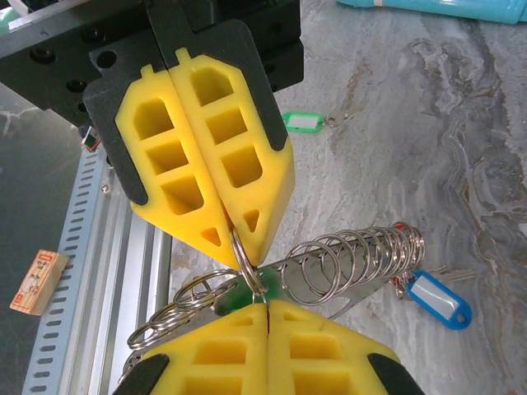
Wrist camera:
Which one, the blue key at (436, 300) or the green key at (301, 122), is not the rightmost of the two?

the green key

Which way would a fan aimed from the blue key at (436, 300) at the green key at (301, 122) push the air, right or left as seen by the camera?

left

